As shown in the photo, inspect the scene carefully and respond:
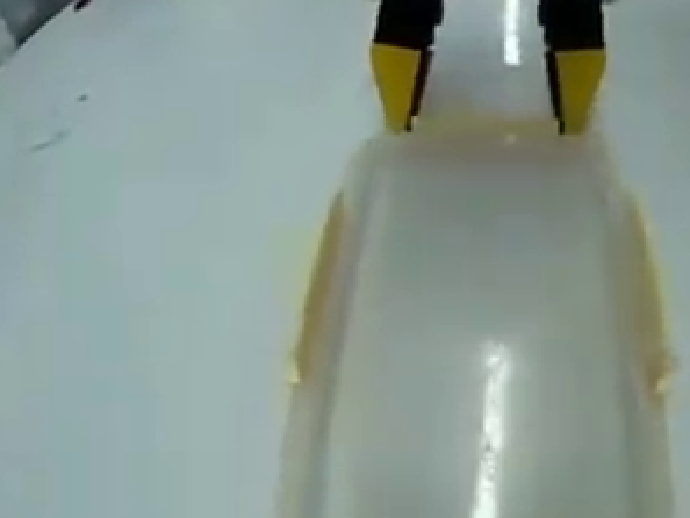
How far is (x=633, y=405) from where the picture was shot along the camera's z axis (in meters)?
0.124

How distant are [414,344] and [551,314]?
4.6 cm

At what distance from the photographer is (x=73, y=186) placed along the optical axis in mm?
291

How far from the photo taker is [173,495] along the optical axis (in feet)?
0.479

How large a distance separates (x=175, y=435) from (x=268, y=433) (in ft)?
0.122

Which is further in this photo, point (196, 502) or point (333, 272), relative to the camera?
point (333, 272)

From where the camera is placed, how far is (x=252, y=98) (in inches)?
11.27

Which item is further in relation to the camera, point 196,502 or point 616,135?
point 616,135

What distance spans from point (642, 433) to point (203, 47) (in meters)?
0.399

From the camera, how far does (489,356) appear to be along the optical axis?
145 mm

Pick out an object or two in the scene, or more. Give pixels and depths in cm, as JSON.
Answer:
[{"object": "container", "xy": [484, 377], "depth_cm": 14.1}, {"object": "worktop", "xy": [68, 354], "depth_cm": 20.0}]

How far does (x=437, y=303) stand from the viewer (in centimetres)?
16.3

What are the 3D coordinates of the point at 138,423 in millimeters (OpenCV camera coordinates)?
(-80, 55, 167)

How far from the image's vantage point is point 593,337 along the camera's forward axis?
141 millimetres

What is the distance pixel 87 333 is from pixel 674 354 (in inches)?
9.34

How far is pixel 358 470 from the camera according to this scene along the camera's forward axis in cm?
13.5

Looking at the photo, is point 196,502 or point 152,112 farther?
point 152,112

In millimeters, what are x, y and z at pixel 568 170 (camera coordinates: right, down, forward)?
(89, -40, 189)
